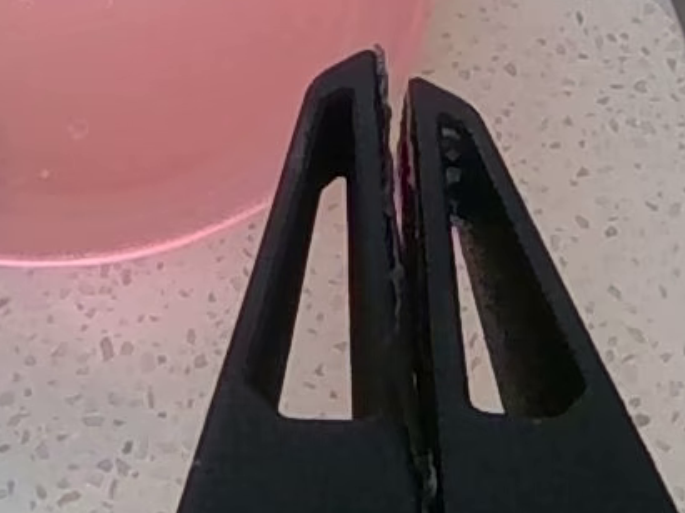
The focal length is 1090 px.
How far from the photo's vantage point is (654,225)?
0.961 ft

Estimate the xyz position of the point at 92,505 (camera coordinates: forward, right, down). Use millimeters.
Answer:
(259, -59, 58)

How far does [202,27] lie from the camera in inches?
12.32

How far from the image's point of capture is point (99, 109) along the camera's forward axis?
0.299m

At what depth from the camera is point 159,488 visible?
0.261 m

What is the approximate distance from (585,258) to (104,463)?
0.132 m

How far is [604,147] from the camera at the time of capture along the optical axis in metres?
0.303

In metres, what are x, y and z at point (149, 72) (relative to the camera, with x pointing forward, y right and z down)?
(0.306, -0.056, -0.053)

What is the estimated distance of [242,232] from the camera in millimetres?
290

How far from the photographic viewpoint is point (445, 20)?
31.8cm

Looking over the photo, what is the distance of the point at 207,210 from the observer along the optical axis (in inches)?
10.50

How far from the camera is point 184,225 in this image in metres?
0.261

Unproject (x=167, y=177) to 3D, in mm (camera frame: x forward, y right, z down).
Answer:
(285, -46, -21)
